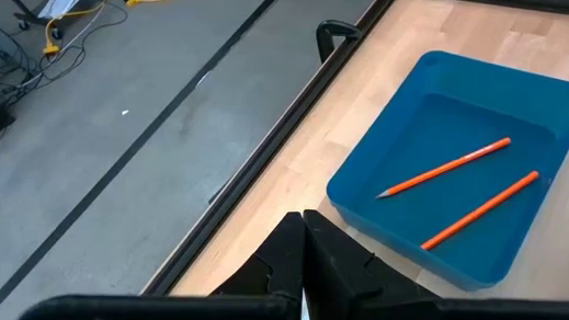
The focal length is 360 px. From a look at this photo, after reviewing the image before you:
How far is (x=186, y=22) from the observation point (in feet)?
7.75

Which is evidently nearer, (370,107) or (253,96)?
(370,107)

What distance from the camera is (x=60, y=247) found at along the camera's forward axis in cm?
159.8

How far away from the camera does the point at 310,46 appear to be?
1.93m

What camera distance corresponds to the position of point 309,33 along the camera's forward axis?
78.38 inches

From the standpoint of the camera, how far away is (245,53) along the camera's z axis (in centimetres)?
203.6

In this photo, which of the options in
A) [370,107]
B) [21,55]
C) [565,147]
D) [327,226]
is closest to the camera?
[327,226]

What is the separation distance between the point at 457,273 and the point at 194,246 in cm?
31.0

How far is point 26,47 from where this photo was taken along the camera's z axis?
266.5 cm

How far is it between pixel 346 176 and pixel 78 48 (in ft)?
9.12

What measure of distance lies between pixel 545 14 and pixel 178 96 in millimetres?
1734

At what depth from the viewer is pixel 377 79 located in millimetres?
559

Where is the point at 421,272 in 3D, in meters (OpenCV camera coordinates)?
(0.147, 0.121, 0.385)

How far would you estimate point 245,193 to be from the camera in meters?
0.50

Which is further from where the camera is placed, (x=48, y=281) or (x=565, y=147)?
(x=48, y=281)

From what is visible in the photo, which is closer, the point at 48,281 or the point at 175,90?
the point at 48,281

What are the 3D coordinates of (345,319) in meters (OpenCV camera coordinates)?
(0.012, 0.031, 0.069)

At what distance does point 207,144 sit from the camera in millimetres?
1720

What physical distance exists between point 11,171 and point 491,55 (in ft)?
7.86

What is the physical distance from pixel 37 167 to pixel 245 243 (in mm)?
2014

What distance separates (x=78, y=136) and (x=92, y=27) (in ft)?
3.68

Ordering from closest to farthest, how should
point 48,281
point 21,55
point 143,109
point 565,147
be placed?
point 565,147, point 48,281, point 143,109, point 21,55

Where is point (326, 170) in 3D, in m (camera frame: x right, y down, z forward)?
(0.056, 0.014, 0.489)
